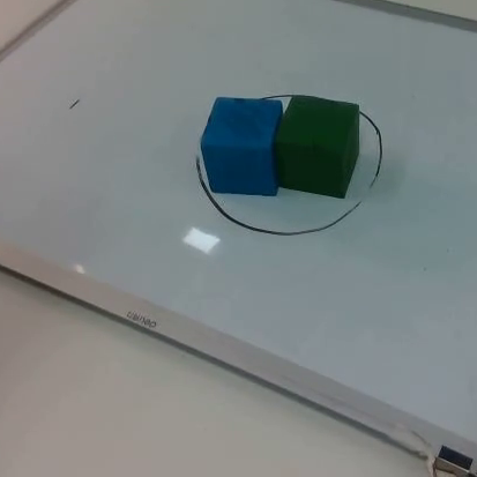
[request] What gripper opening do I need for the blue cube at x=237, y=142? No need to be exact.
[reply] 49 mm.
